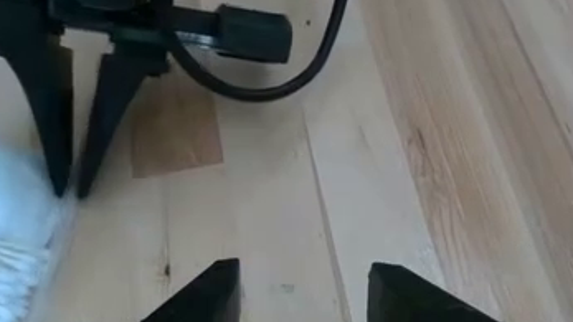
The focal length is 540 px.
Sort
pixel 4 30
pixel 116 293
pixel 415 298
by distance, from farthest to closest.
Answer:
pixel 116 293
pixel 4 30
pixel 415 298

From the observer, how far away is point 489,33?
296mm

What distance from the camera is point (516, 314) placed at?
23.0cm

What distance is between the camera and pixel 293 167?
0.862ft

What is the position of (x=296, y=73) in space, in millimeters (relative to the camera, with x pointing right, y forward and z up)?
(5, 288, 46)

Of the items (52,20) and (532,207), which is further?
(532,207)

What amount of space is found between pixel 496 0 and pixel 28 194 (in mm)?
263

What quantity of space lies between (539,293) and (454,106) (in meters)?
0.097

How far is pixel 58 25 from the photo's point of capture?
0.746 feet

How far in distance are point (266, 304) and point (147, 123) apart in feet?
0.370

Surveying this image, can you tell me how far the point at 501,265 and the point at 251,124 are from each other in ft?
0.439

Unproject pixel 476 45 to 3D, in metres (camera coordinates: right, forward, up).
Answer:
(0.100, 0.293, 0.061)

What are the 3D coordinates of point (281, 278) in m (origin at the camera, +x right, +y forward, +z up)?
(-0.003, 0.238, -0.053)

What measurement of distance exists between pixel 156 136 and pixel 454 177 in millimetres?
148

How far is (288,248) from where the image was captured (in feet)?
0.802

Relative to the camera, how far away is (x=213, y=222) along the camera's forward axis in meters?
0.251

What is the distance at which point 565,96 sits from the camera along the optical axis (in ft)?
0.911

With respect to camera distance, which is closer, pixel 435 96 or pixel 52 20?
pixel 52 20

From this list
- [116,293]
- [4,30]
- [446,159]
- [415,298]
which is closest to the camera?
[415,298]

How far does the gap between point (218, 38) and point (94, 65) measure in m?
0.103

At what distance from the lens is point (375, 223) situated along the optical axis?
0.249 meters

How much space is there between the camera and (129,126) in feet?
0.903

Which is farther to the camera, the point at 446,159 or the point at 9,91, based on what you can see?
the point at 9,91
